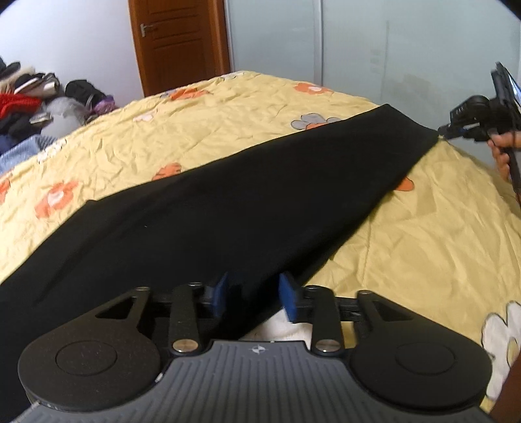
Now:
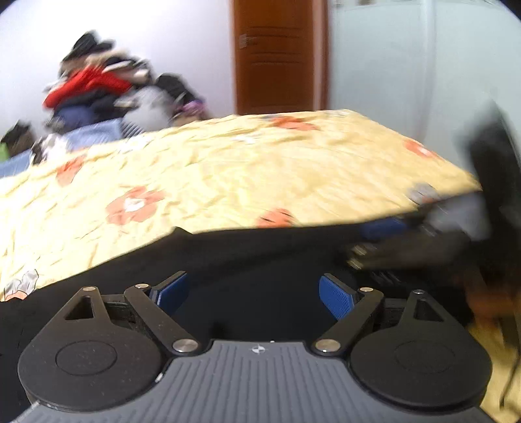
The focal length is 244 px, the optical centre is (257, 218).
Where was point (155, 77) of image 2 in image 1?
[62, 88]
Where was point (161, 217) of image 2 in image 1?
[77, 199]
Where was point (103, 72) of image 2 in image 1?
[14, 94]
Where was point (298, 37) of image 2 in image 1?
[197, 14]
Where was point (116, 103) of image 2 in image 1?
[32, 121]
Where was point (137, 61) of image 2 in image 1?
[43, 76]
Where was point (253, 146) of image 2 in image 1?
[150, 122]
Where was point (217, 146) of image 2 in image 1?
[119, 130]
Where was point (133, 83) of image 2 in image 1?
[43, 98]
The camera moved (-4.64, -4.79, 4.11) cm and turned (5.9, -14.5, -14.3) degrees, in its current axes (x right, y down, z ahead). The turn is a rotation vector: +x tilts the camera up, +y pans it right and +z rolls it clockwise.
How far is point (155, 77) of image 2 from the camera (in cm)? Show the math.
Match in image 1: (62, 88)
Lens distortion: too large to triangulate
Depth: about 188.2 cm
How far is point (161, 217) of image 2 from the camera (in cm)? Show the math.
Match in image 1: (77, 199)
Lens distortion: too large to triangulate
Depth: about 29.3 cm
